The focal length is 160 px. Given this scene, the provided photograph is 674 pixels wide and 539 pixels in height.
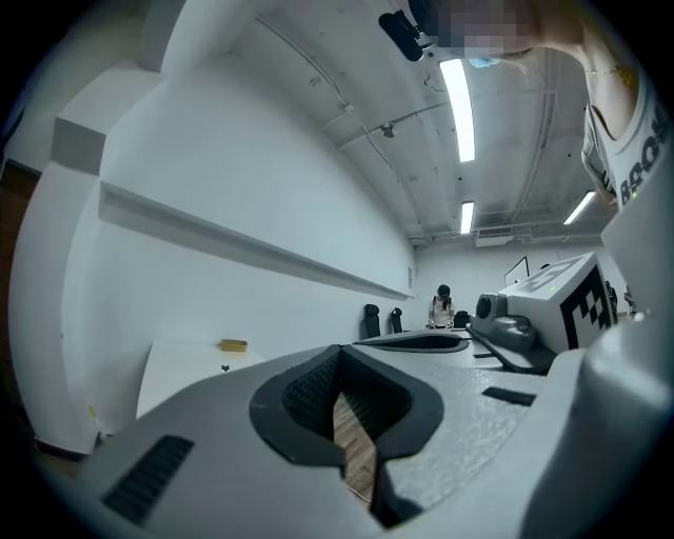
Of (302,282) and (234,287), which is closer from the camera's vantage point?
(234,287)

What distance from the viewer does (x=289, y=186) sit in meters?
1.25

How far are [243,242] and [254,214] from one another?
23.7cm

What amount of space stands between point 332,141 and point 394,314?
10.474 feet

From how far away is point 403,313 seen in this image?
374.7 cm

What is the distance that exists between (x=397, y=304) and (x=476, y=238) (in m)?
2.71

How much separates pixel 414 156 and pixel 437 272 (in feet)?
11.15

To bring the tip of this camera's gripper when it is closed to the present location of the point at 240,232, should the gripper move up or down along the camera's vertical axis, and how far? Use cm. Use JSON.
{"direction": "up", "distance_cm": 28.7}

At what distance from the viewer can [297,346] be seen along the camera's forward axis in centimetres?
136.5

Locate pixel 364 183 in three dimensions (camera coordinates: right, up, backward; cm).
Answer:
(45.5, 139.3, -241.6)

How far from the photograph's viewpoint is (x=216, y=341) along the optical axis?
853 mm

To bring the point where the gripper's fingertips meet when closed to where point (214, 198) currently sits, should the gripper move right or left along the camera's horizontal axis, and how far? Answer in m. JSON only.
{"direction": "left", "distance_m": 0.759}

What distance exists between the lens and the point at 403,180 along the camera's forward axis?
2.57 meters

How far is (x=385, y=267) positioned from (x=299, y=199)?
1.94m

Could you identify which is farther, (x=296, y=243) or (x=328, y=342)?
(x=328, y=342)

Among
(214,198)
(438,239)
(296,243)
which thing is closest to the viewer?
(214,198)

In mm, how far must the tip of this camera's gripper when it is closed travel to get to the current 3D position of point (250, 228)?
1095

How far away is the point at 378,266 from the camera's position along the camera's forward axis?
8.204 ft

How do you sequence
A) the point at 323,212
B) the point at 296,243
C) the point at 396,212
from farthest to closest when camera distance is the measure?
the point at 396,212
the point at 323,212
the point at 296,243

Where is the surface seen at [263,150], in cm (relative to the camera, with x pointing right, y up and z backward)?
(-59.7, 96.3, -104.9)

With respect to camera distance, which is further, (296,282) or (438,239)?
(438,239)

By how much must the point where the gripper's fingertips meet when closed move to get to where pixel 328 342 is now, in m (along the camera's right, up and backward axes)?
(-0.111, -0.784, -1.572)

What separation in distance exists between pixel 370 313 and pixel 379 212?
70.08 inches

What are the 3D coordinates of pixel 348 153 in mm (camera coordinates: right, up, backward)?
(158, 1691, -2032)

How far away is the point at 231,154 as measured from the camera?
84.6 cm

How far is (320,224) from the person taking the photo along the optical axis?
60.29 inches

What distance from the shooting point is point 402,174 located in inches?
96.65
